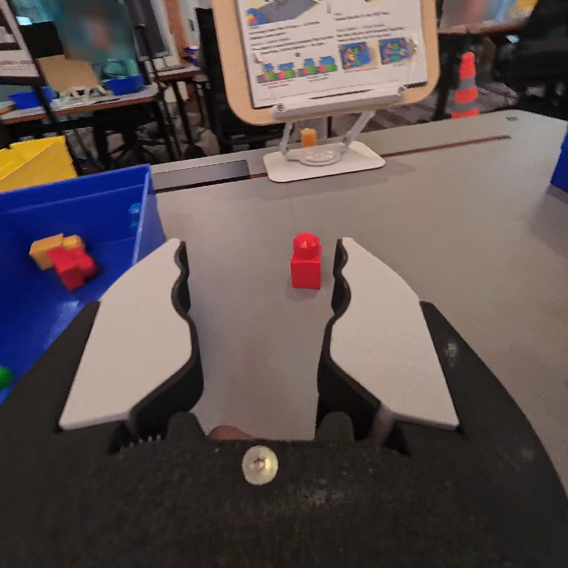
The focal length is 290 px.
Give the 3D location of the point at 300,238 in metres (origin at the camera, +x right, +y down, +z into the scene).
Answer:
(0.016, -0.049, 0.300)

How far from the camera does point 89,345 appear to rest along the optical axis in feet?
0.240

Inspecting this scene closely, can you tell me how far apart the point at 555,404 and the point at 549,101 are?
3.665 metres

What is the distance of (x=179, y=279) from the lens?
0.096m

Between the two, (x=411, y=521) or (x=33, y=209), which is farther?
(x=33, y=209)

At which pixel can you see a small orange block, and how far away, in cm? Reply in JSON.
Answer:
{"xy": [308, 137], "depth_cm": 65.5}

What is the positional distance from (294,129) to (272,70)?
2.850 meters

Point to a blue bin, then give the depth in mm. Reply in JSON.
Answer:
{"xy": [27, 308], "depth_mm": 331}

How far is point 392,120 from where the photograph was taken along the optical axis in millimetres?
3173

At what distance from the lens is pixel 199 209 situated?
0.491 meters

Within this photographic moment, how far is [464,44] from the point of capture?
2241mm

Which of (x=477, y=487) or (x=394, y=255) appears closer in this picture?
(x=477, y=487)

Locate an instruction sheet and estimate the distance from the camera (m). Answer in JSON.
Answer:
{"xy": [327, 5], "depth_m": 0.419}

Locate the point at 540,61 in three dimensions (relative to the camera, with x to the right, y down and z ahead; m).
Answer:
(1.843, -1.617, 2.132)

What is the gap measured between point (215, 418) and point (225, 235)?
262 millimetres

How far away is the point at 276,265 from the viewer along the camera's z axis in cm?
36.4

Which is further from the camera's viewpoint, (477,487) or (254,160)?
(254,160)

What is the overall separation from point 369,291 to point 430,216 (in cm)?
38.1

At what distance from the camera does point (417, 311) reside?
89 mm

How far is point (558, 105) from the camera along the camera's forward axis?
8.569 ft
